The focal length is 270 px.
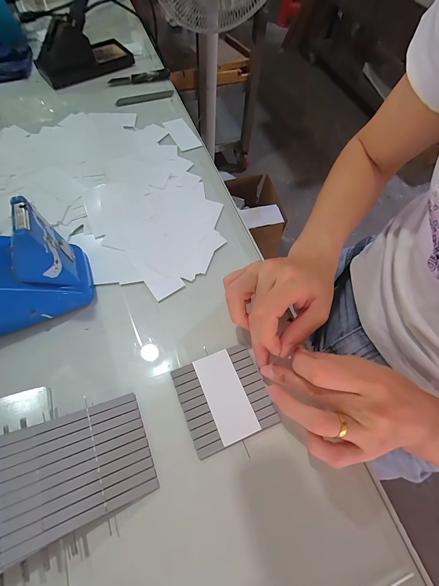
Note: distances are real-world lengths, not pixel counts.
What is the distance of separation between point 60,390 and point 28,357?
0.05 metres

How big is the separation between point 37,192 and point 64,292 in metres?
0.18

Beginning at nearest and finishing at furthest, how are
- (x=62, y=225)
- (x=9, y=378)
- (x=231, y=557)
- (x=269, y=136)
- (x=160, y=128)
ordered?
(x=231, y=557) < (x=9, y=378) < (x=62, y=225) < (x=160, y=128) < (x=269, y=136)

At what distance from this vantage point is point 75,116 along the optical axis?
0.43 metres

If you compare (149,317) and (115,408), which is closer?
(115,408)

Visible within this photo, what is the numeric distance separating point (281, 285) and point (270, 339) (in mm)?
45

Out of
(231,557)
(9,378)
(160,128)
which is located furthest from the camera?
(160,128)

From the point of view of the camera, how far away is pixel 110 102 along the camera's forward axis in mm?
458

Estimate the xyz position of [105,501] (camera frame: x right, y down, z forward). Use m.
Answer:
(-0.086, 0.156, 0.205)

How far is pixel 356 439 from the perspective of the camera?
0.20m

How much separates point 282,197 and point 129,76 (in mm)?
1107

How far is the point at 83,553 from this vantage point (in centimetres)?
19.9

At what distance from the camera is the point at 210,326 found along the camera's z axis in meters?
0.28

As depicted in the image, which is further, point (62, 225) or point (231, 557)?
point (62, 225)

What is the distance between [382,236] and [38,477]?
1.465 ft

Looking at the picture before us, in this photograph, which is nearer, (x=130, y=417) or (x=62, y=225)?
(x=130, y=417)

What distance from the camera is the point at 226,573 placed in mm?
194

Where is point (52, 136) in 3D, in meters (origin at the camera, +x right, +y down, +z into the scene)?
(-0.249, -0.233, 0.406)

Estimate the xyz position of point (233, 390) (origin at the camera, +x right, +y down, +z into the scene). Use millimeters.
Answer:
(13, 91, 253)

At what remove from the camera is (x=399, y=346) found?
308mm

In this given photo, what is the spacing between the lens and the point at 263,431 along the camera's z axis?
0.24 meters

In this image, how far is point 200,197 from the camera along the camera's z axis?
36.7 centimetres

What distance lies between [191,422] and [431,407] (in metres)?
0.20
